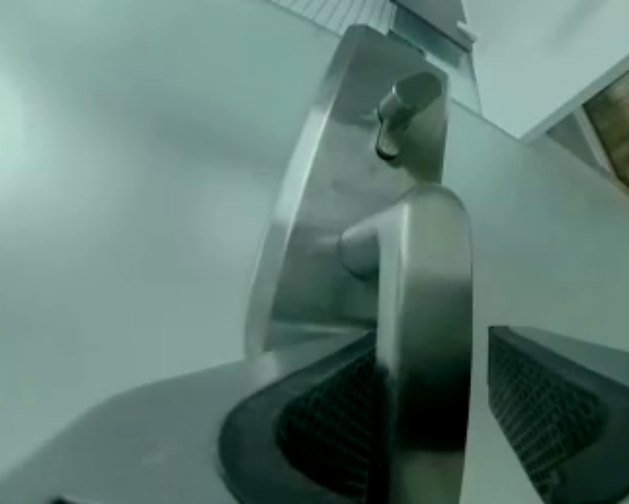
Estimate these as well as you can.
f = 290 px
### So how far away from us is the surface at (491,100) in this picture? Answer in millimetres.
About 416 mm.

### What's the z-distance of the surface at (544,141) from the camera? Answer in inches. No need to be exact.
About 14 in.

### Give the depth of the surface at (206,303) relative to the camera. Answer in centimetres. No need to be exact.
About 26 cm.

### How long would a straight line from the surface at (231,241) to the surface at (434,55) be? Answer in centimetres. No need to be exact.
About 55 cm.

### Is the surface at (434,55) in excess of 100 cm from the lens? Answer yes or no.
No.

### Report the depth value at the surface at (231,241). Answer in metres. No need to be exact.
About 0.28 m.

